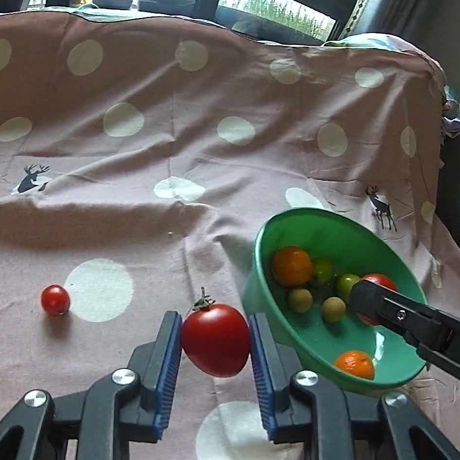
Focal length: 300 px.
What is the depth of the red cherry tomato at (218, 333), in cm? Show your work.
True size ≈ 2.7 cm
Opposite edges: (198, 367), (235, 308)
Size in the image = √((235 - 198)² + (367 - 308)²) = 70 px
Depth = focal length × true size / size in the image = 300 × 2.7 / 70 = 11.6 cm
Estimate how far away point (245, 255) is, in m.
0.313
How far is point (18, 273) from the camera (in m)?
0.246
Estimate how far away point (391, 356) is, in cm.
26.4
